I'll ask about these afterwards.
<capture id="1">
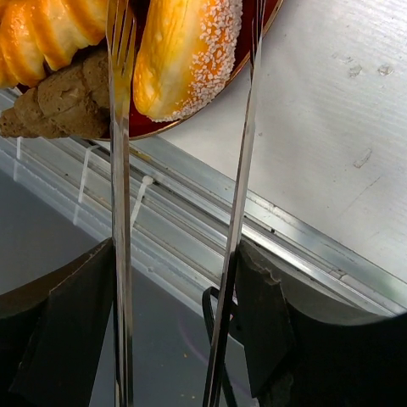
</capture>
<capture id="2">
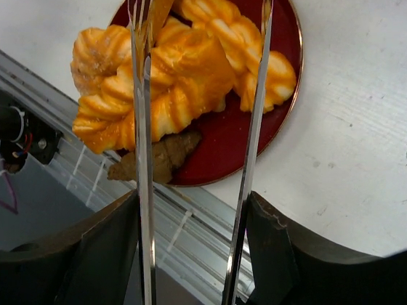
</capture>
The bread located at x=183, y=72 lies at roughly 0.29 metres from the camera.
